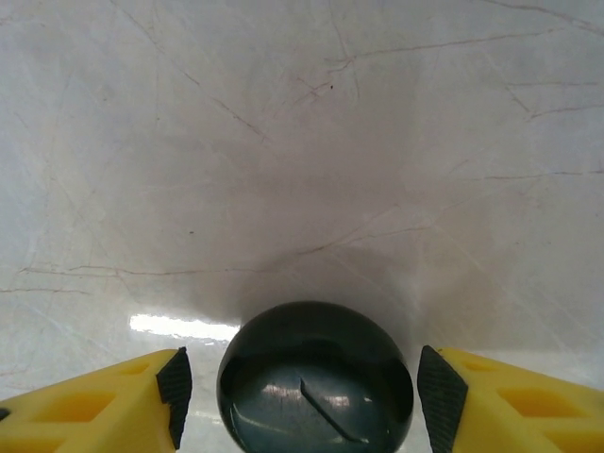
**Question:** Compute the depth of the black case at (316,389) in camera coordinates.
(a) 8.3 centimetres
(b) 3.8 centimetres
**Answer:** a

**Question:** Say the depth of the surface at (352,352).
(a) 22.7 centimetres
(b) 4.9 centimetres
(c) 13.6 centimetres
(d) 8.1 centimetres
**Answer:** d

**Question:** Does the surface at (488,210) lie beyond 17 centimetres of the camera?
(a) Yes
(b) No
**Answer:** b

